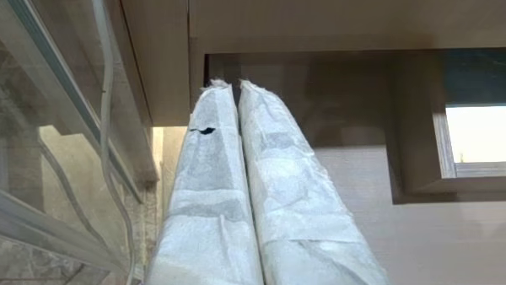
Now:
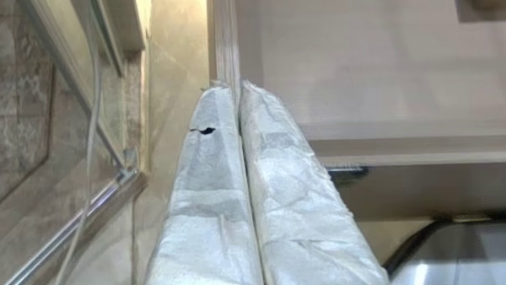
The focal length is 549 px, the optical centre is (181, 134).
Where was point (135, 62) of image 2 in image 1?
[151, 191]
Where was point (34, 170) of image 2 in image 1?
[73, 277]
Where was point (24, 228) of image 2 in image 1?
out of view
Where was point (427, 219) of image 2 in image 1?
out of view
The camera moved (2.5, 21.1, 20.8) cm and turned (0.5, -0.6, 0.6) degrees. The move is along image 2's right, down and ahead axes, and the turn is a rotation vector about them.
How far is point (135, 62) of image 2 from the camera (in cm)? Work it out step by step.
Same point in image 1: (151, 191)
Lens distortion: small
Without the rotation = (151, 191) rotated by (-0.5, 0.6, -0.6) degrees = (157, 196)
Shift in y = 196 - 62 = 134 px
Pixels from centre = 196 - 134 = 62 px
Depth = (focal length * move down - pixels from centre * move ahead) / shift = (549 * 21.1 - 62 * 20.8) / 134 = (11583.9 - 1289.6) / 134 = 10294.3 / 134 = 76.8 cm
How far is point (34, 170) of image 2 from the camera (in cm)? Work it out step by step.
Same point in image 1: (73, 277)
Lens distortion: small
Without the rotation = (73, 277) rotated by (-0.5, 0.6, -0.6) degrees = (80, 283)
Shift in y = 283 - 170 = 113 px
Pixels from centre = 283 - 134 = 149 px
Depth = (focal length * move down - pixels from centre * move ahead) / shift = (549 * 21.1 - 149 * 20.8) / 113 = (11583.9 - 3099.2) / 113 = 8484.7 / 113 = 75.1 cm
